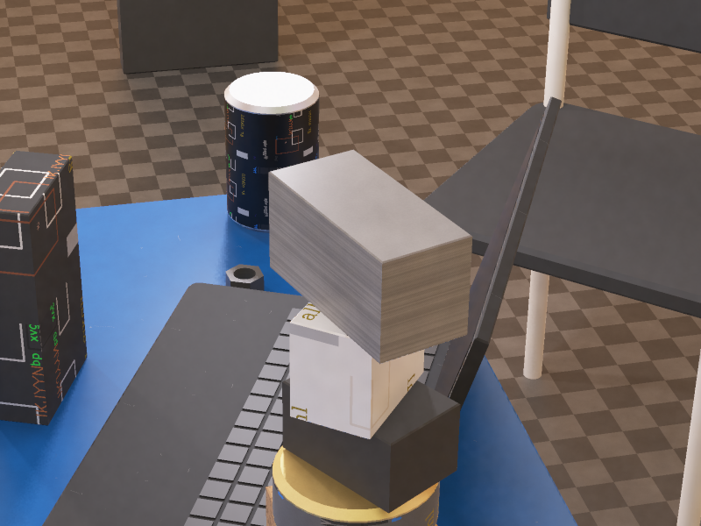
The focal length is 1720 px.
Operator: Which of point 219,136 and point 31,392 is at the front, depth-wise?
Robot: That's point 31,392.
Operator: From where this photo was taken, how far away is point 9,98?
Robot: It's about 3.532 metres away.
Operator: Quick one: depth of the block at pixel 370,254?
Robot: 0.752 metres.
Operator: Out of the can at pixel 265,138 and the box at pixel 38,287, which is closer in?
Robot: I'd say the box.
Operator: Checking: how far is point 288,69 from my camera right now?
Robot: Around 3.676 metres.
